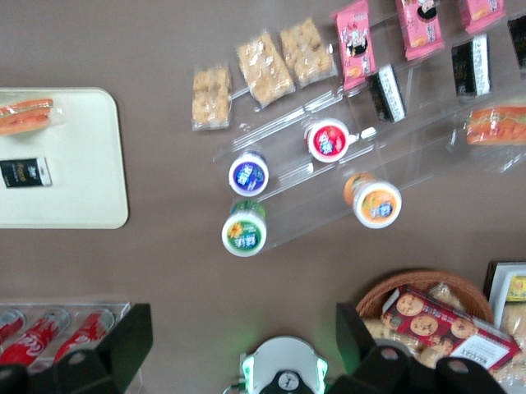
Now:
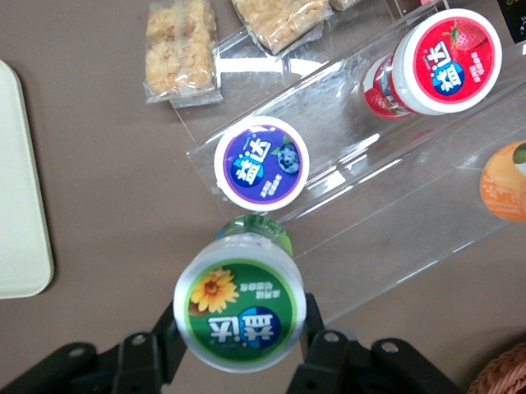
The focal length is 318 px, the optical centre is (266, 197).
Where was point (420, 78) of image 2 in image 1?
[315, 148]
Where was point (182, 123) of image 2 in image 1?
[209, 136]
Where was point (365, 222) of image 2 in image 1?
[294, 203]
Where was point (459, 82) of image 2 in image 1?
[331, 151]
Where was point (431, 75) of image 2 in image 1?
[319, 147]
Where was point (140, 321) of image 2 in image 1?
[176, 247]
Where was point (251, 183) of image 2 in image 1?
[243, 185]
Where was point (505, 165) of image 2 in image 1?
[350, 185]
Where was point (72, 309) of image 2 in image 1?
[137, 238]
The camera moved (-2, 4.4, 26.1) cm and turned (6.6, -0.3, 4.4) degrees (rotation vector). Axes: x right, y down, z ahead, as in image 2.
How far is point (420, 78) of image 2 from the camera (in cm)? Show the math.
Same point in image 1: (315, 148)
Lens distortion: small
With the camera's turn undone = (315, 148) rotated by (-6.6, 0.3, -4.4) degrees = (314, 181)
Shift in x = 314 - 420 = -106 px
Pixels from centre = 314 - 266 = 48 px
Depth = (focal length × move right - pixels from centre × move ahead) / shift = (318 × (-2) - 48 × 26.1) / (-106) = (-636 - 1252.8) / (-106) = -1888.8 / (-106) = 17.8 cm
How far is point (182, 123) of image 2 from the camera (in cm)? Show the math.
Same point in image 1: (209, 136)
Lens distortion: small
With the camera's turn undone = (209, 136) rotated by (-6.6, 0.3, -4.4) degrees = (208, 178)
Shift in y = 178 - 123 = 55 px
Pixels from centre = 178 - 197 = -19 px
Depth = (focal length × move down - pixels from centre × move ahead) / shift = (318 × 4.4 - (-19) × 26.1) / 55 = (1399.2 - (-495.9)) / 55 = 1895.1 / 55 = 34.5 cm
